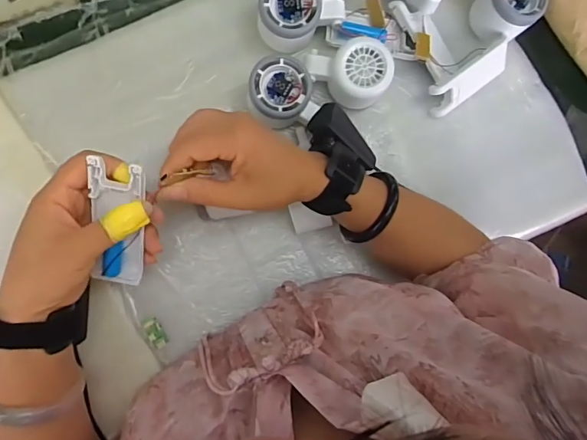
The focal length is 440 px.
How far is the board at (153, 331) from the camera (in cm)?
41.9
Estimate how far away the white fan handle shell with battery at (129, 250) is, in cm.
33.3
